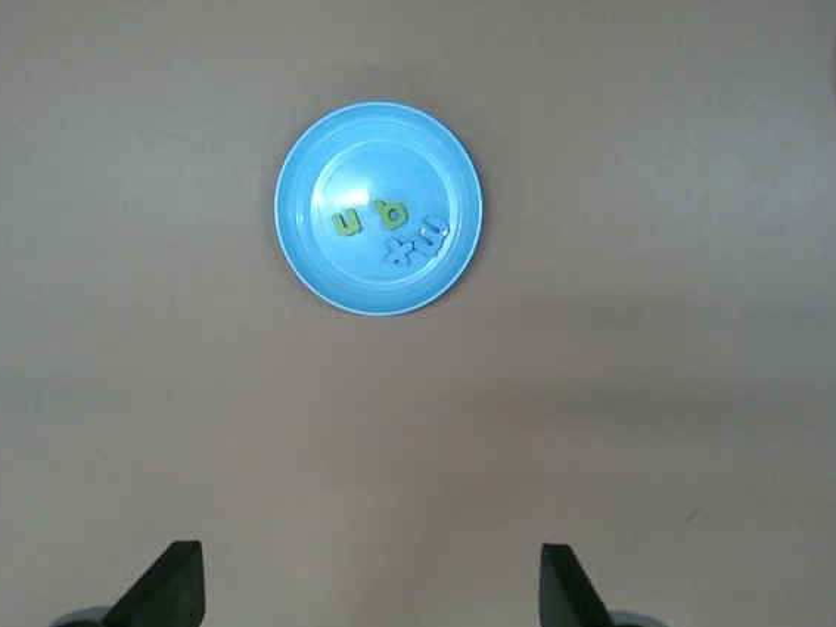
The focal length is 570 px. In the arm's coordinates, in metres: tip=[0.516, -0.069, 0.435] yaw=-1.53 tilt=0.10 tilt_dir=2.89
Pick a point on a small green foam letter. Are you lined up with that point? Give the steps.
Small green foam letter: at (394, 214)
Spot straight below the gripper: (409, 342)
Error right in the image: about -0.012 m
Error up in the image: about 0.130 m
Image right, in the arm's axes = (cos(yaw), sin(yaw)) = (cos(-1.53), sin(-1.53)) = (0.041, -0.999)
Image up, in the arm's axes = (-sin(yaw), cos(yaw)) = (0.999, 0.041)
Move = error right * image right + error up * image up = -0.012 * (0.041, -0.999) + 0.130 * (0.999, 0.041) = (0.129, 0.017) m
Target = tip + move = (0.516, -0.069) + (0.129, 0.017) = (0.645, -0.052) m
Distance to move = sqrt(0.129^2 + 0.017^2) = 0.130 m
Lined up (within 0.02 m)? 0.130 >= 0.02, so no
